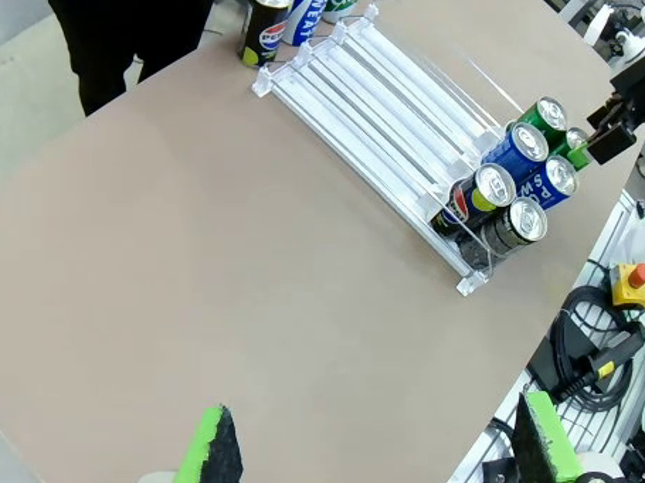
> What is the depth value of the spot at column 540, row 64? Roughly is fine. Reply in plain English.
It's about 34 inches away.
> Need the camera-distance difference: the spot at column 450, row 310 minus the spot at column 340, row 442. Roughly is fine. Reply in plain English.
4 inches behind.
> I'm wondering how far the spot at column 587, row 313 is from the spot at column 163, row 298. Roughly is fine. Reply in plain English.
Around 29 inches, point to point.
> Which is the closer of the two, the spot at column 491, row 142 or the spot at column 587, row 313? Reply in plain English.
The spot at column 491, row 142, by the look of it.
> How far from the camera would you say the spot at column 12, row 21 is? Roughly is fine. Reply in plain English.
61 inches or so.
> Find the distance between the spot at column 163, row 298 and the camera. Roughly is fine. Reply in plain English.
Roughly 20 inches.
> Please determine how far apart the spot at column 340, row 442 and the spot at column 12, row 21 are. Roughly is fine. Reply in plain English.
They're about 75 inches apart.
